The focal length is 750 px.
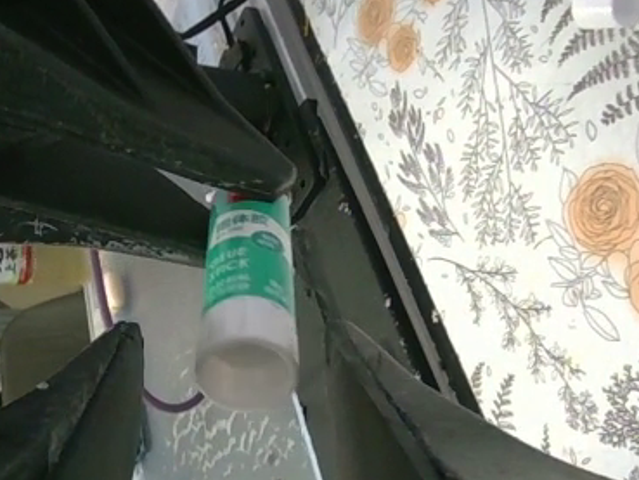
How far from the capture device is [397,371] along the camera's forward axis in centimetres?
11.1

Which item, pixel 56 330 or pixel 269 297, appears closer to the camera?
pixel 269 297

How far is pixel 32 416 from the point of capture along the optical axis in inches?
3.54

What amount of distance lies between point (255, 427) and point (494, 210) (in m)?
0.289

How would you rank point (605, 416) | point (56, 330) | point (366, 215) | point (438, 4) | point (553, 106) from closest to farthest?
1. point (605, 416)
2. point (553, 106)
3. point (438, 4)
4. point (366, 215)
5. point (56, 330)

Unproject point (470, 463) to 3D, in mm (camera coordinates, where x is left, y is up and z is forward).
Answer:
(-15, -23, 78)

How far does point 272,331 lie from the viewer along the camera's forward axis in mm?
140

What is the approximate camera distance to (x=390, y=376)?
0.110 m

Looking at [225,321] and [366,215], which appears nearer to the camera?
[225,321]

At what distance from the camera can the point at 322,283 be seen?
0.514m

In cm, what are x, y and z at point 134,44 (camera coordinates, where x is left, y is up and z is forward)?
(4.6, 4.8, 18.2)

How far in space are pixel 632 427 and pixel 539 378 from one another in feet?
0.163

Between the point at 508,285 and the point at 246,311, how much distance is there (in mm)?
257

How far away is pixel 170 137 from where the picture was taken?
16.0 centimetres

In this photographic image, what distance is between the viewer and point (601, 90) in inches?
13.29

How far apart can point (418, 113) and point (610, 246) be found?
5.90 inches

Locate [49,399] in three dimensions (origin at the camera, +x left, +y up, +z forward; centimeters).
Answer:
(3.6, -2.1, 9.6)

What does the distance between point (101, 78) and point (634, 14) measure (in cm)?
24.2

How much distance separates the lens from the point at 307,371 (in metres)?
0.520

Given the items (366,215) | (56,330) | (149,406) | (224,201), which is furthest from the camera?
(56,330)

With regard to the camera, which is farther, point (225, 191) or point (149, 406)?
point (149, 406)

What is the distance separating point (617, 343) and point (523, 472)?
27.2 centimetres

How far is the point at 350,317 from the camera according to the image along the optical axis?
0.486m
